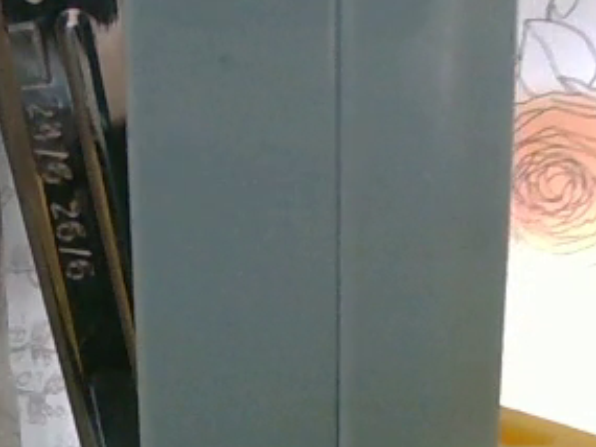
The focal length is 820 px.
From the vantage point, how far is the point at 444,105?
0.06m

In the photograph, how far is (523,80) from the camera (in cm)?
18.0

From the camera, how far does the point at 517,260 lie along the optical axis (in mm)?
191

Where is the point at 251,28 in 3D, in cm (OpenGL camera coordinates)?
(-0.3, 1.3, -5.2)

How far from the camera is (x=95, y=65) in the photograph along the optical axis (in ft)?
0.20

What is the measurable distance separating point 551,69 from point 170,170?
141mm

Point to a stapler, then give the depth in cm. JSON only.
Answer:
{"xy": [314, 149], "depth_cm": 5.6}

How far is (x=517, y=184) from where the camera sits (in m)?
0.19

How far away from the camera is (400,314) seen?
0.06m

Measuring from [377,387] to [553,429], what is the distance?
33 millimetres

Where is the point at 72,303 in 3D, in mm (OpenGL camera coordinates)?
(-19, -7, -67)

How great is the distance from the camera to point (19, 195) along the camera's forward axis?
2.52 inches

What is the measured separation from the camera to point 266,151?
0.181 ft

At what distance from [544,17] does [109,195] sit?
0.446ft
